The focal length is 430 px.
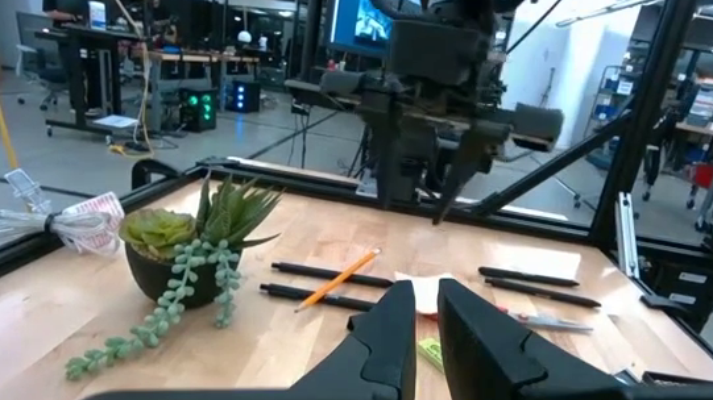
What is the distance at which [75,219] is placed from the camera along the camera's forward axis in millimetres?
461

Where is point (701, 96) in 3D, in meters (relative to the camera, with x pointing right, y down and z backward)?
(3.049, -0.917, -3.594)

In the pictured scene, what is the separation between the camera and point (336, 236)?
1.978 feet

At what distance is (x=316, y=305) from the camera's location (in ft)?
1.41

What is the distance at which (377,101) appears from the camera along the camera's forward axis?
1.045ft

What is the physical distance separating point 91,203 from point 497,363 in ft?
1.70

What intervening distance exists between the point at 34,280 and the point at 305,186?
0.43 m

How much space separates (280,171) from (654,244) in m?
0.69

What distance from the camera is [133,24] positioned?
3418mm

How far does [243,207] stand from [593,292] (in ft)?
1.50

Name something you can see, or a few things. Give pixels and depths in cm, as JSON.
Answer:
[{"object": "pencil", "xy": [336, 279], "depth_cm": 46.7}]

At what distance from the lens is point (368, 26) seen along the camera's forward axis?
1.37 m

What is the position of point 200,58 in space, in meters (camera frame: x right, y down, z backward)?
(-1.371, -1.252, -3.919)

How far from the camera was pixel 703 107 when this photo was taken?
358.5 centimetres

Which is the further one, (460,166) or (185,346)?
(185,346)

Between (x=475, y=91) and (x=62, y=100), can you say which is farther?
(x=62, y=100)

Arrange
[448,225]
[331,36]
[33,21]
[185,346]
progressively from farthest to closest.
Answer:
[33,21], [331,36], [448,225], [185,346]

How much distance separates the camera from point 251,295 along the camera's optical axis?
432mm
